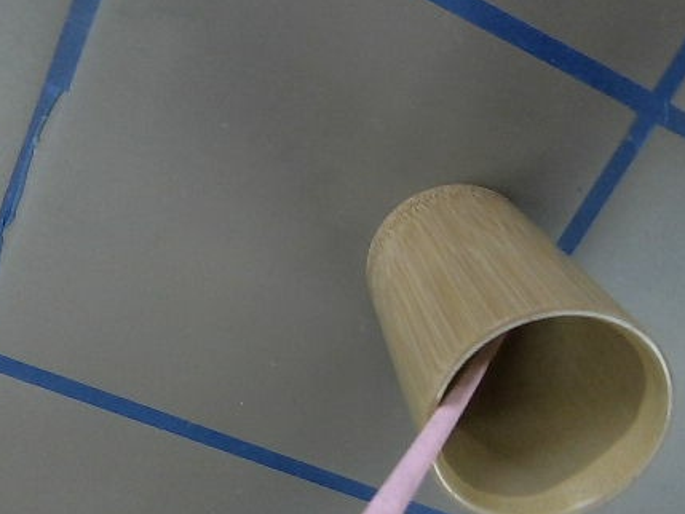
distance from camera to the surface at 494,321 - 8.9 inches.
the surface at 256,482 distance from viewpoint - 15.2 inches.
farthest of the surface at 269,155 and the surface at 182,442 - The surface at 182,442.
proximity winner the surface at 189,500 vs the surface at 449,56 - The surface at 449,56.
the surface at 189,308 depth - 13.6 inches.
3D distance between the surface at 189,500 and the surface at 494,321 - 9.1 inches.
